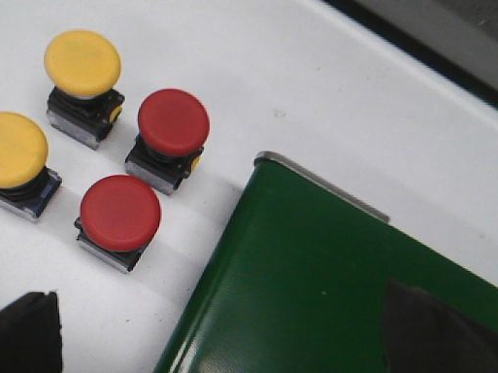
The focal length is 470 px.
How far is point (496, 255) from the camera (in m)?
0.36
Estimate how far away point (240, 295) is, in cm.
23.7
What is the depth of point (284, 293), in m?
0.24
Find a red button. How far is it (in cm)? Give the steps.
Pixel: (119, 208)
Endpoints: (81, 213), (160, 213)
Span in pixels = 160 − 81 = 79 px
Real span ≈ 3.7 cm
Distance from the camera = focal length × real span / span in pixels = 470 × 3.7 / 79 = 22.0 cm
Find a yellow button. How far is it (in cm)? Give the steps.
Pixel: (3, 148)
Endpoints: (4, 112), (4, 187)
Span in pixels = 187 − 112 = 75 px
Real span ≈ 3.7 cm
Distance from the camera = focal length × real span / span in pixels = 470 × 3.7 / 75 = 23.2 cm
